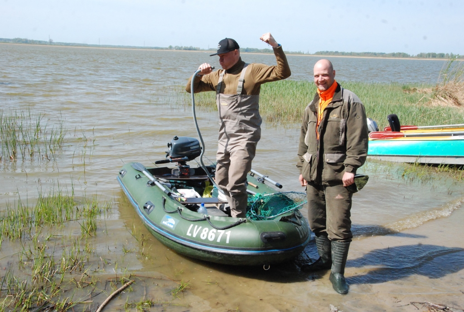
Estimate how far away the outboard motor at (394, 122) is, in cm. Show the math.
Edges: (391, 113), (397, 131)
Real size ≈ 37.4 cm
Apparent size = √((397 − 391)² + (131 − 113)²) = 19 px
Focal length ≈ 430 px
Depth = focal length × real size / apparent size = 430 × 37.4 / 19 = 846.4 cm
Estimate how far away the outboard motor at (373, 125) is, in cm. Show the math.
Edges: (368, 117), (371, 132)
Real size ≈ 31.0 cm
Apparent size = √((371 − 368)² + (132 − 117)²) = 15 px
Depth = focal length × real size / apparent size = 430 × 31.0 / 15 = 888.7 cm
